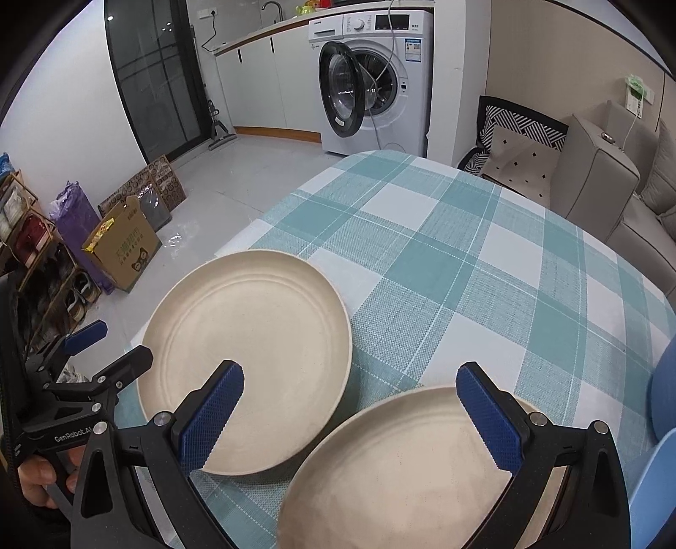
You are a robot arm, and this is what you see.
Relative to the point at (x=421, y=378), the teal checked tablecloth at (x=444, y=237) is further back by 87 mm.
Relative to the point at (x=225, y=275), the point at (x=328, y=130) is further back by 996 mm.
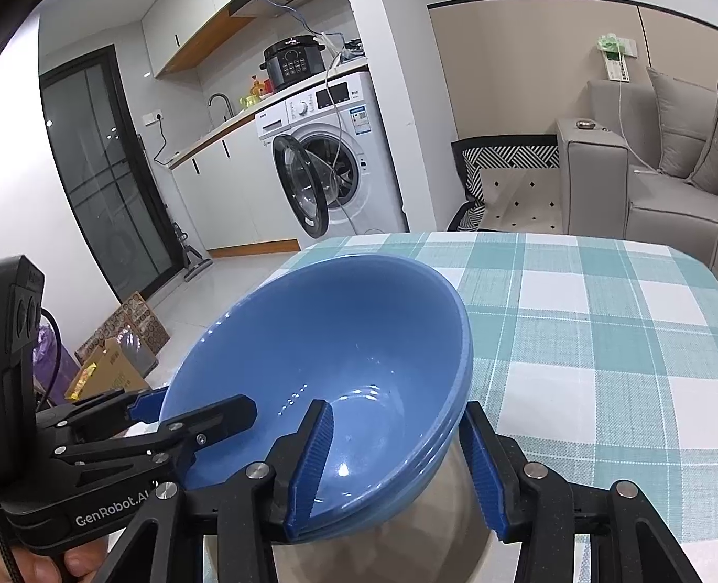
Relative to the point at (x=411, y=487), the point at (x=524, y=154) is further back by 1260 mm.
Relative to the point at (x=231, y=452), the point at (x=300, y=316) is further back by 52 mm.
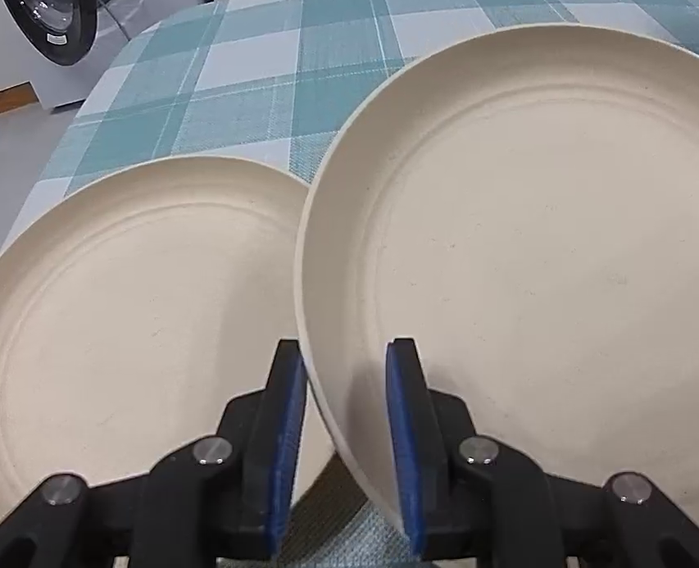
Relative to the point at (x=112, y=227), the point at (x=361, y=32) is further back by 113 mm.
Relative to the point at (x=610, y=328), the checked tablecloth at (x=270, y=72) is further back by 185 mm.
